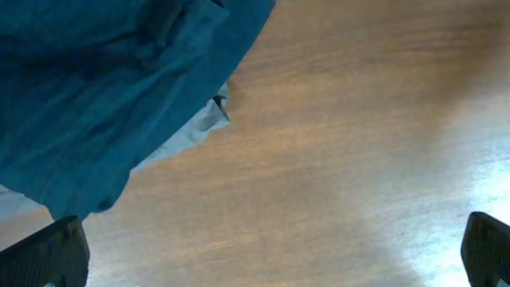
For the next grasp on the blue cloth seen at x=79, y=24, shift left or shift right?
Left
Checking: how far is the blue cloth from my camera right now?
30.3cm
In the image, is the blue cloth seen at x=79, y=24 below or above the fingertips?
Above
